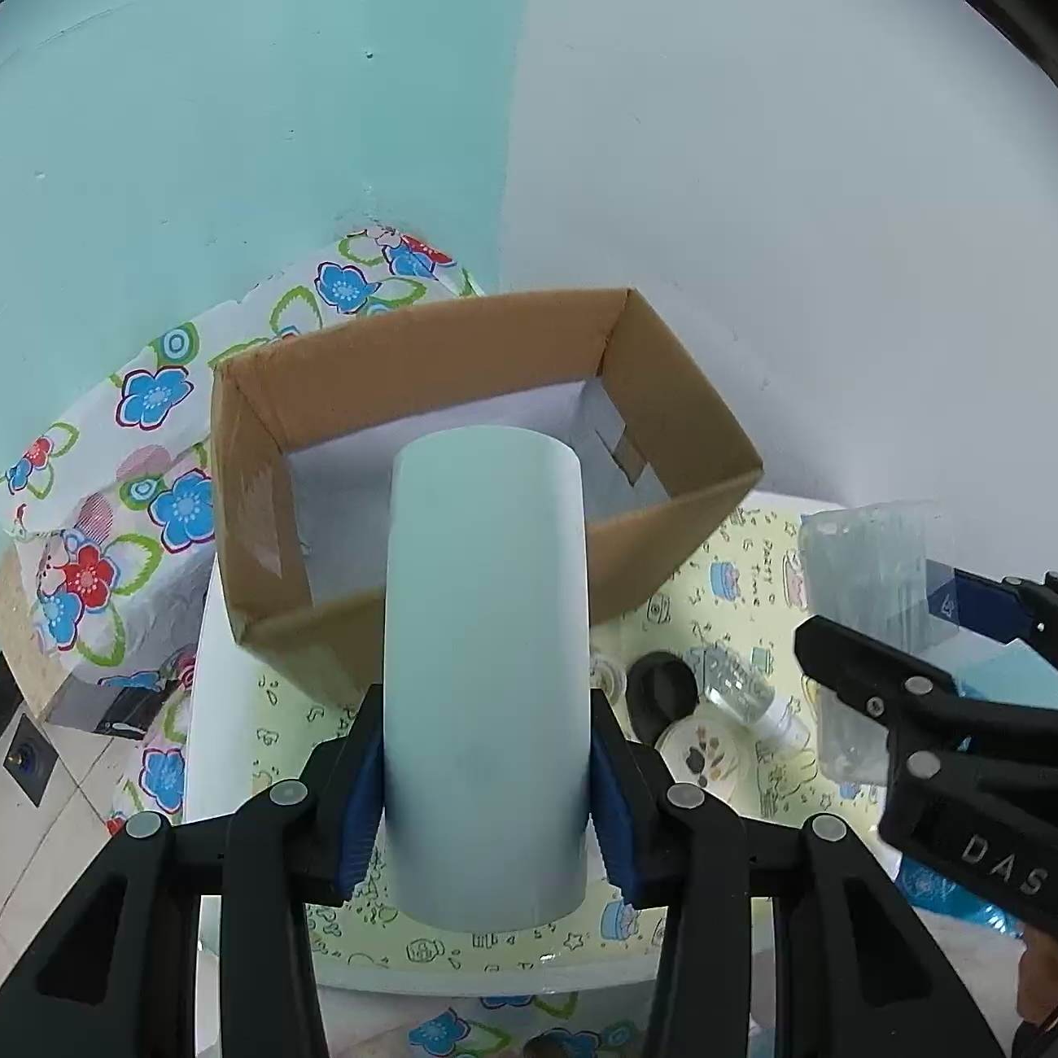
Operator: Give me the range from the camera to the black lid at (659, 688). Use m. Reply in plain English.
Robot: The black lid at (659, 688) appears at a camera distance of 0.300 m.
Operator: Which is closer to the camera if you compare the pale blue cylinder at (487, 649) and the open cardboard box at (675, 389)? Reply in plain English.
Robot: Of the pale blue cylinder at (487, 649) and the open cardboard box at (675, 389), nearest the camera position is the pale blue cylinder.
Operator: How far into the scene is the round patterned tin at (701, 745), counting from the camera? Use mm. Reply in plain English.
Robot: The round patterned tin at (701, 745) lies at roughly 290 mm from the camera.
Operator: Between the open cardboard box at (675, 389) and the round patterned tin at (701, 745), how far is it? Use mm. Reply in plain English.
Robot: Between the round patterned tin at (701, 745) and the open cardboard box at (675, 389), the distance is 225 mm.
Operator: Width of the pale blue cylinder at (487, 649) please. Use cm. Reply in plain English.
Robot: For the pale blue cylinder at (487, 649), the width is 4.3 cm.
